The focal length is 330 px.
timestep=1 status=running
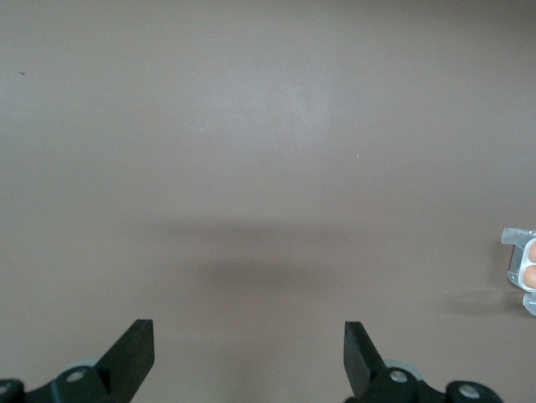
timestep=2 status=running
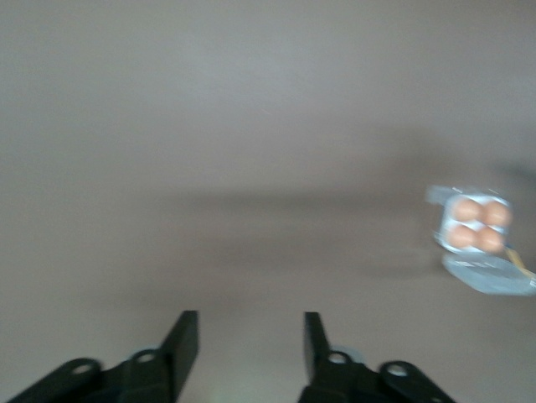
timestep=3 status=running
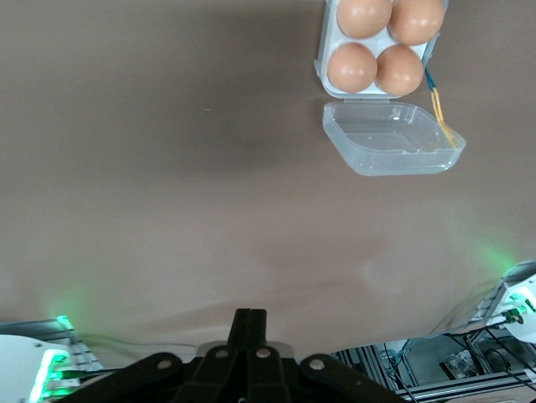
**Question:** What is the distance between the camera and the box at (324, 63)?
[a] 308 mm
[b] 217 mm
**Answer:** a

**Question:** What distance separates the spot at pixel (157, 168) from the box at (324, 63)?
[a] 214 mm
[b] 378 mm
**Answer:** a

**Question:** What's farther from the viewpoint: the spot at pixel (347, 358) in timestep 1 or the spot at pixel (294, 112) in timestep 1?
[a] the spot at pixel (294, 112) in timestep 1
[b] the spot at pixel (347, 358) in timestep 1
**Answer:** a

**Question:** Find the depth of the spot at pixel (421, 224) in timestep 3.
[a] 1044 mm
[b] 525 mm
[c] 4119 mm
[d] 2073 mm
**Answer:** b

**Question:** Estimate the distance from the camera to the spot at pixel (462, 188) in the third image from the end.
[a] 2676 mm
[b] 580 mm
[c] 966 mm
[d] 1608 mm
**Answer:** b

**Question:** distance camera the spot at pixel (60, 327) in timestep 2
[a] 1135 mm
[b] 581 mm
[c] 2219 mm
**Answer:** b

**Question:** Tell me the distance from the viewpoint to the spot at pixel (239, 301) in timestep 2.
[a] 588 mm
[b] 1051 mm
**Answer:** a

